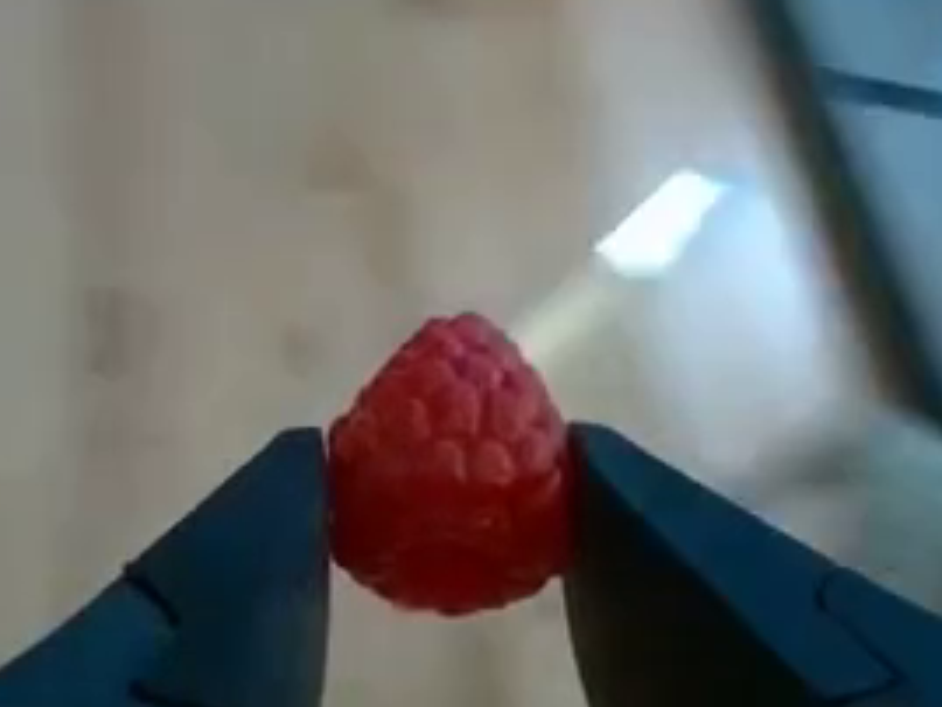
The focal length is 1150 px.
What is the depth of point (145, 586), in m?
0.073
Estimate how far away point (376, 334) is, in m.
0.404
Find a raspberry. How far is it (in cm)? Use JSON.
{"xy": [453, 481], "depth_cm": 9.7}
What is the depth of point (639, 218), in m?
0.487
